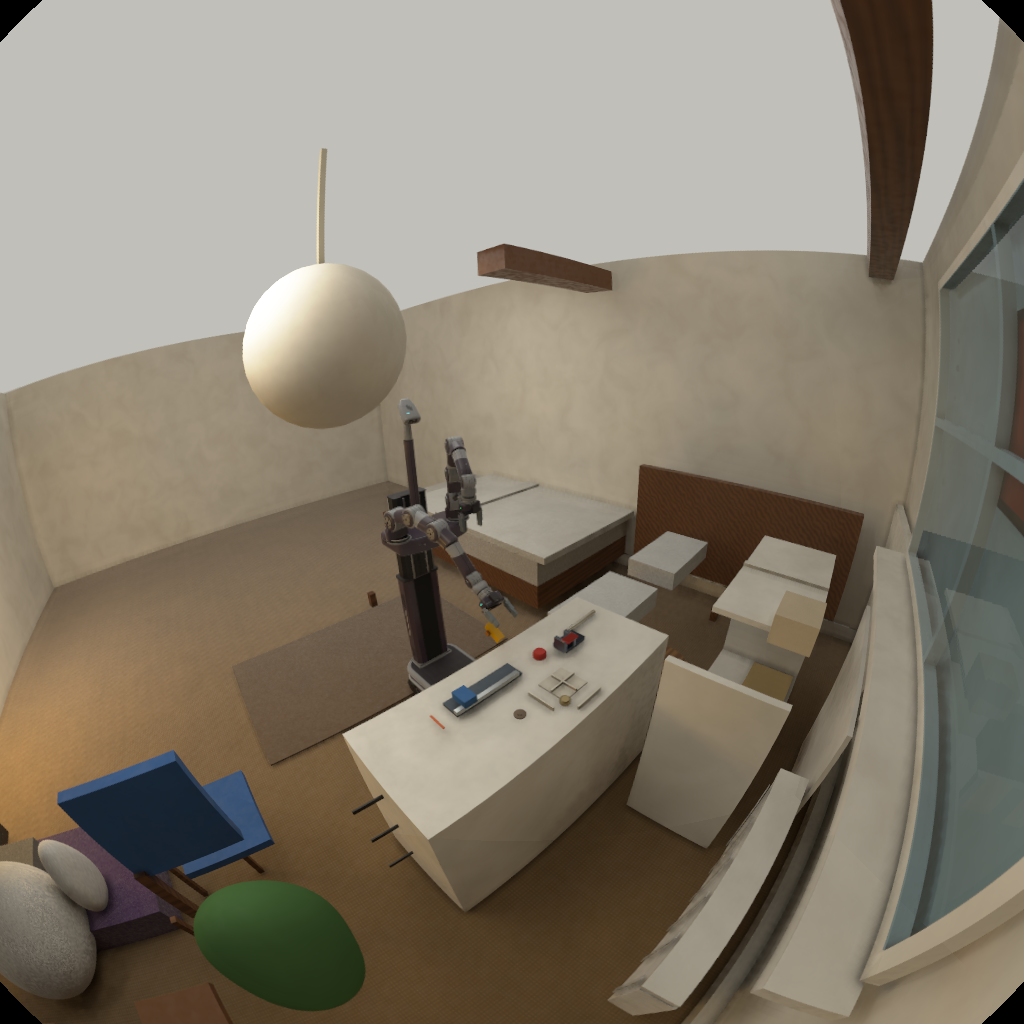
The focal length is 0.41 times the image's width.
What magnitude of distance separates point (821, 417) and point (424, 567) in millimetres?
3030

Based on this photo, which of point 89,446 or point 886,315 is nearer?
point 886,315

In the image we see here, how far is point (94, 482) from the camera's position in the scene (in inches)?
156.24

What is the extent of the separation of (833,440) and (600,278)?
2300mm

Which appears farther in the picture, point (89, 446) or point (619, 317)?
point (89, 446)

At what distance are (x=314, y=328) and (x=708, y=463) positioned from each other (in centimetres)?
326.2

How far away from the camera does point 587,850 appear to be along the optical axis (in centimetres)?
153.0

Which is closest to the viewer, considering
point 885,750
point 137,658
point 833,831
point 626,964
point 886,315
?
point 833,831

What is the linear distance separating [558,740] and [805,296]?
3285mm

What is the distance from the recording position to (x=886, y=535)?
2.290 metres

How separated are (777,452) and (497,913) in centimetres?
350.6

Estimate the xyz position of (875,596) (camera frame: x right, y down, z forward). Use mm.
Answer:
(1556, 362, 1292)

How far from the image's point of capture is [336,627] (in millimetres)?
3344

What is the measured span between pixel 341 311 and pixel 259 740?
2621mm

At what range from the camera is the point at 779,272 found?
2.363 m

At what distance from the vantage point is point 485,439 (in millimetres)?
5386

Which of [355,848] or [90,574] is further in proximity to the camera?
[90,574]

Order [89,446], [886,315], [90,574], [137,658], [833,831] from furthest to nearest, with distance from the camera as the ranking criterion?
[90,574], [89,446], [137,658], [886,315], [833,831]

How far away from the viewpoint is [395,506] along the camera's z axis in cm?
219.8

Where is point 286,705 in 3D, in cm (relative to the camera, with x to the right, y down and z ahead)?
(-157.9, 135.5, 242.4)

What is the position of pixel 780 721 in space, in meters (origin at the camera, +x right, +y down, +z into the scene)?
(0.890, 0.694, 1.068)

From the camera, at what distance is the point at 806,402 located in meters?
2.557

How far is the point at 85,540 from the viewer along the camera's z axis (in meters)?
3.962
